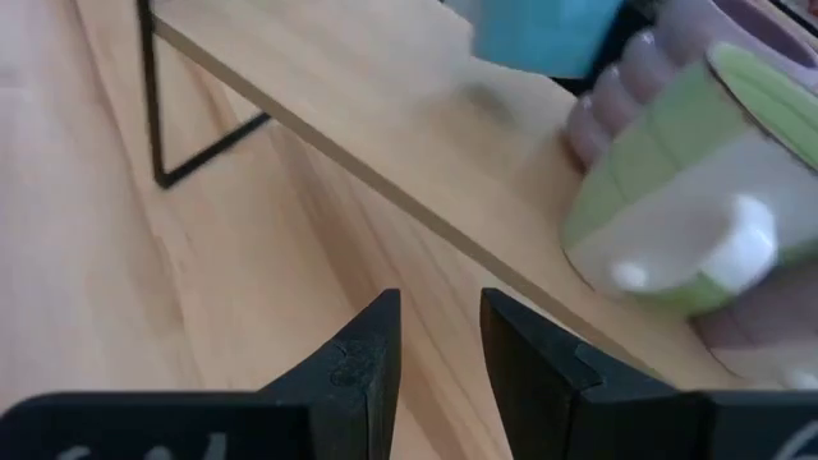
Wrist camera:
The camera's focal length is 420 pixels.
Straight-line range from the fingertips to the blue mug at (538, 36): nineteen centimetres.
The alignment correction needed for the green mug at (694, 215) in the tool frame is ten centimetres to the right and one centimetre up.
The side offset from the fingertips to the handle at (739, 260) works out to nine centimetres to the right.
